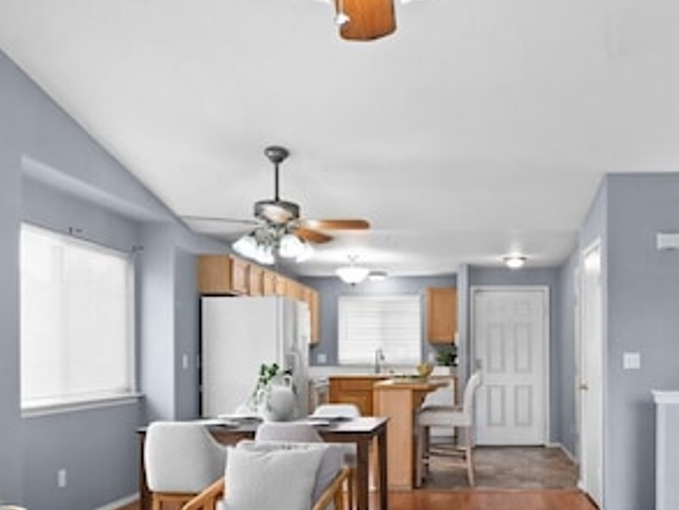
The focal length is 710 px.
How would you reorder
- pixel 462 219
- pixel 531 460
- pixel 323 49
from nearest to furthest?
1. pixel 323 49
2. pixel 462 219
3. pixel 531 460

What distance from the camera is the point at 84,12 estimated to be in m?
3.88

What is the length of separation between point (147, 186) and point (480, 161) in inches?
104

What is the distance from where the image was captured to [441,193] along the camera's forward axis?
18.4ft

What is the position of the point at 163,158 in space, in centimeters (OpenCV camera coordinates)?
(-120, -66, 541)

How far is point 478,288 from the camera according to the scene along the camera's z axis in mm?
8732

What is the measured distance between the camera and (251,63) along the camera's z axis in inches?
161

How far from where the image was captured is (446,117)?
4.42 meters

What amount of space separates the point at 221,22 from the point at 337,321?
6.35 metres

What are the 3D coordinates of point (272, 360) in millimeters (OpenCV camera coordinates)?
(-586, 983, 6605)

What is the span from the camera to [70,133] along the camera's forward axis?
16.3ft

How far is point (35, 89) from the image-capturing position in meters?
4.64

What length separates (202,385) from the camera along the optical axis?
6668 millimetres

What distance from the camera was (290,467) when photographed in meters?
3.01

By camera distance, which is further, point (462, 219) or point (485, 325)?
point (485, 325)

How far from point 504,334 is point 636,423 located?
400 cm

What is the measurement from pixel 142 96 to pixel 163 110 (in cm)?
16

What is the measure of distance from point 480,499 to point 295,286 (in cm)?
373

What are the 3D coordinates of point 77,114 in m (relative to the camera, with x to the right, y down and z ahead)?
(-1.60, -0.85, 4.93)

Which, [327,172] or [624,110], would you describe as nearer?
[624,110]

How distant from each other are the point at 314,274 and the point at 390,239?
8.89 ft

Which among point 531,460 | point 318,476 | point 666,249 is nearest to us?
point 318,476

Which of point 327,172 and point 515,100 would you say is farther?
point 327,172
